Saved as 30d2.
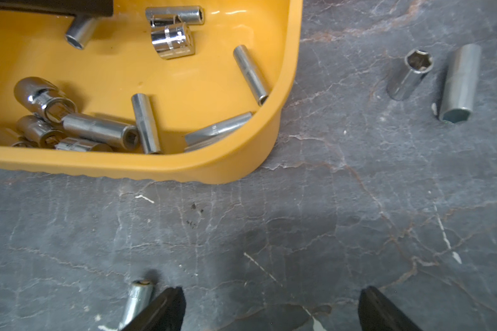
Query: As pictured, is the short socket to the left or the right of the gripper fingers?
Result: left
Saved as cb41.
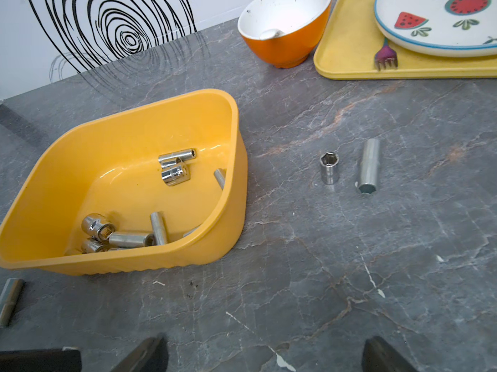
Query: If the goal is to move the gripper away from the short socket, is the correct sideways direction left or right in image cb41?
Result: left
